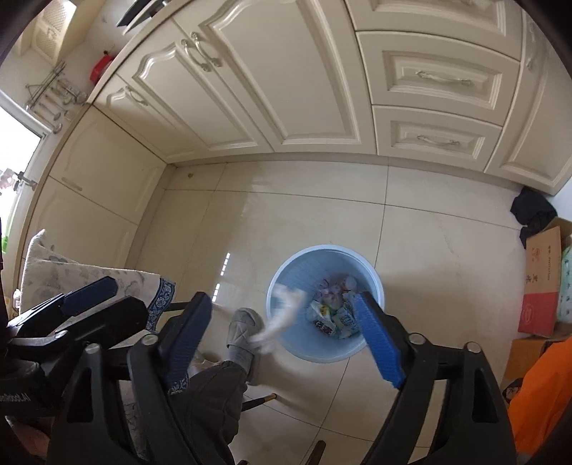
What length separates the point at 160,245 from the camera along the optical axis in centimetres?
112.6

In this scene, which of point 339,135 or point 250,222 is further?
point 250,222

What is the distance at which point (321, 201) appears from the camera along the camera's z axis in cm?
81.1

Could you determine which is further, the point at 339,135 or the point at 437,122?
the point at 339,135

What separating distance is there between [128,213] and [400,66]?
144.0cm

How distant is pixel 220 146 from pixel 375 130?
2.255 ft

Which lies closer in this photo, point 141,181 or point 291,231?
point 291,231

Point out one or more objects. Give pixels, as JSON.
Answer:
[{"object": "blue bin", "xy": [371, 271]}]

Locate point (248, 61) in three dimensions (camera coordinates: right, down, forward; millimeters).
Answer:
(-88, -475, 464)

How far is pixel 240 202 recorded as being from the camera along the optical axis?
96.8 centimetres

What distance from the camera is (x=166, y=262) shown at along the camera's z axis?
1.058 m

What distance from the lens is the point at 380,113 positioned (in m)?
0.519

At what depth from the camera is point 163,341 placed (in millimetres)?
72

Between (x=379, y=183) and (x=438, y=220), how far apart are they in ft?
0.843

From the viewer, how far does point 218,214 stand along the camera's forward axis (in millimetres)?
1001

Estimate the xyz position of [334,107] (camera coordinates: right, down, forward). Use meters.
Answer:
(0.159, -0.376, 0.563)

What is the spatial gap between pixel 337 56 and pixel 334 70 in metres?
0.046

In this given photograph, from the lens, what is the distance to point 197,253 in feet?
3.212
